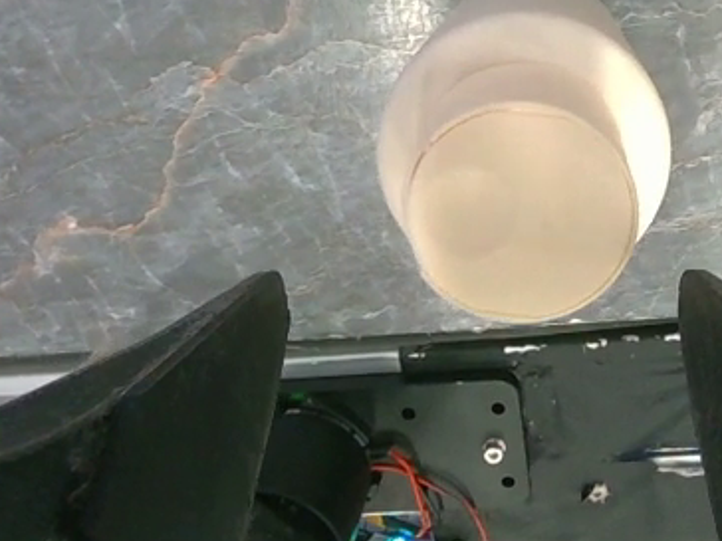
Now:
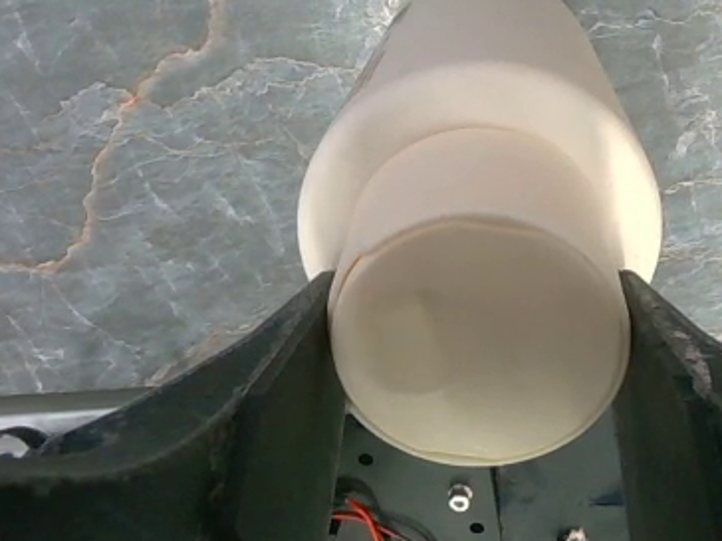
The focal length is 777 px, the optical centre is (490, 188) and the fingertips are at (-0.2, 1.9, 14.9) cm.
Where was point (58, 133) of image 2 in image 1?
[146, 107]
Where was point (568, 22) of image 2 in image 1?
[603, 10]
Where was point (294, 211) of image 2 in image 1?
[354, 179]
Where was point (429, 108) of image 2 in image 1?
[485, 47]
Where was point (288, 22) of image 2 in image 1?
[358, 9]
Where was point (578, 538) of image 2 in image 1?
[601, 492]
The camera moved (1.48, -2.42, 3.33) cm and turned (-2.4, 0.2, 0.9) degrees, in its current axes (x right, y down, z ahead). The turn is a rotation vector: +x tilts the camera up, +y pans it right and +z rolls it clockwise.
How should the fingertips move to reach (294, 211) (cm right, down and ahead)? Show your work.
In image 1: (354, 179)
Lens distortion: small
With the camera's turn undone = (354, 179) rotated by (2.4, -0.2, -0.9) degrees = (351, 149)
Parallax in y = 149 - 211 = -62 px
Pixels from centre = 149 - 188 = -39 px
Depth = (focal length * move down - pixels from centre * move ahead) / parallax = (777 * (-2.42) - (-39) * 3.33) / (-62) = (-1880.34 - (-129.87)) / (-62) = -1750.47 / (-62) = 28.2 cm
Right of the camera = (x - centre x) * depth / focal length = (294 - 490) * 28.2 / 777 = -7.1 cm
Down from the camera = (y - centre y) * depth / focal length = (211 - 188) * 28.2 / 777 = 0.8 cm
Offset = (right, down, depth) - fingertips = (-7.1, 0.8, 28.2) - (-0.2, 1.9, 14.9) = (-6.9, -1.1, 13.3) cm
Is that point where the fingertips would close? no
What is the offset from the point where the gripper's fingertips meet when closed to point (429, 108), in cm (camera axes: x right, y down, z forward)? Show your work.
In image 1: (485, 47)
Lens distortion: small
With the camera's turn undone = (485, 47) rotated by (2.4, -0.2, -0.9) degrees = (480, 13)
Parallax in y = 13 - 108 = -95 px
Pixels from centre = 13 - 188 = -175 px
Depth = (focal length * move down - pixels from centre * move ahead) / parallax = (777 * (-2.42) - (-175) * 3.33) / (-95) = (-1880.34 - (-582.75)) / (-95) = -1297.59 / (-95) = 13.7 cm
Right of the camera = (x - centre x) * depth / focal length = (429 - 490) * 13.7 / 777 = -1.1 cm
Down from the camera = (y - centre y) * depth / focal length = (108 - 188) * 13.7 / 777 = -1.4 cm
Offset = (right, down, depth) - fingertips = (-1.1, -1.4, 13.7) - (-0.2, 1.9, 14.9) = (-0.9, -3.3, -1.2) cm
Is that point where the fingertips would close? no
